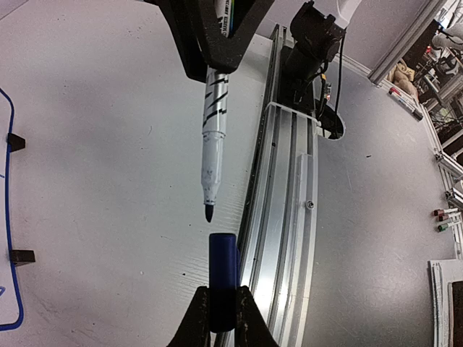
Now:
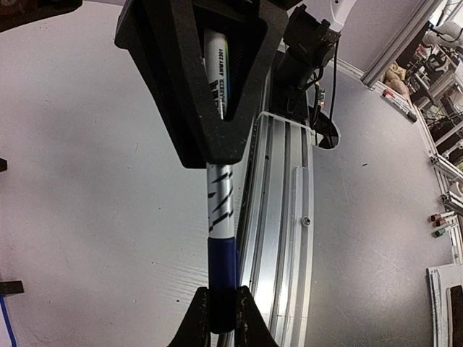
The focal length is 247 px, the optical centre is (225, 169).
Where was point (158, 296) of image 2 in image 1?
[165, 269]
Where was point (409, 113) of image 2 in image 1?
[415, 111]
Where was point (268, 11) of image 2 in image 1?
out of view
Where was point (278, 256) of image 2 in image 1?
[282, 238]
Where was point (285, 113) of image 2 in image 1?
[292, 104]
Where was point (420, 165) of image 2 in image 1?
[425, 161]
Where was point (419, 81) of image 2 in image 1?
[429, 83]
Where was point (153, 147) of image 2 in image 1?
[166, 130]
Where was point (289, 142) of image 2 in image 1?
[295, 131]
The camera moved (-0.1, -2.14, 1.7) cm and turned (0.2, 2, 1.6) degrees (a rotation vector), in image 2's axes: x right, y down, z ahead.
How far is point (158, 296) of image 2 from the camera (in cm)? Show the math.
Match in image 1: (165, 269)
Lens distortion: too large to triangulate
Estimated depth ≈ 22.5 cm
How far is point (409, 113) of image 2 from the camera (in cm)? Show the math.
Match in image 1: (415, 111)
Lens distortion: too large to triangulate
Estimated depth ≈ 57.8 cm
